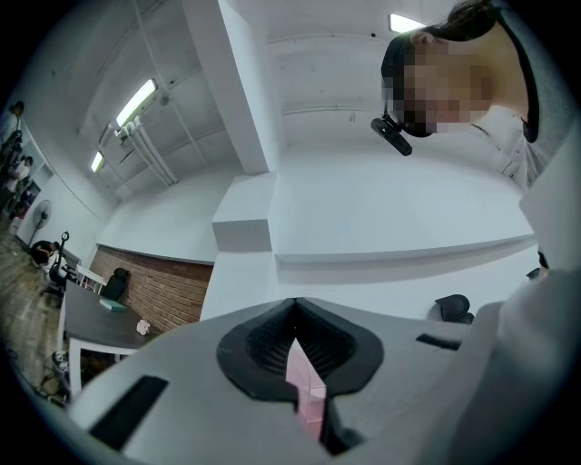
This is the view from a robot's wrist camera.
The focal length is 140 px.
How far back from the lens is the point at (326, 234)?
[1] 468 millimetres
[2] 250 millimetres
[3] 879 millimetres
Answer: [3] 879 millimetres
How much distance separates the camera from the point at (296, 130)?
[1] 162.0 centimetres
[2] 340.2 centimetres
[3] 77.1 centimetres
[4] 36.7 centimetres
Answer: [1] 162.0 centimetres
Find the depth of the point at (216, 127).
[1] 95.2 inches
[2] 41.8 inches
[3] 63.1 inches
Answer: [3] 63.1 inches
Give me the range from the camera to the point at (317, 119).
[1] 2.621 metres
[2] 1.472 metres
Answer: [2] 1.472 metres
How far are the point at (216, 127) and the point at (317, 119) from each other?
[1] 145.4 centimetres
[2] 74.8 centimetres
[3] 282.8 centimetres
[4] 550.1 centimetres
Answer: [1] 145.4 centimetres
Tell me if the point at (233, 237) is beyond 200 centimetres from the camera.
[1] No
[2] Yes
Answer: [1] No
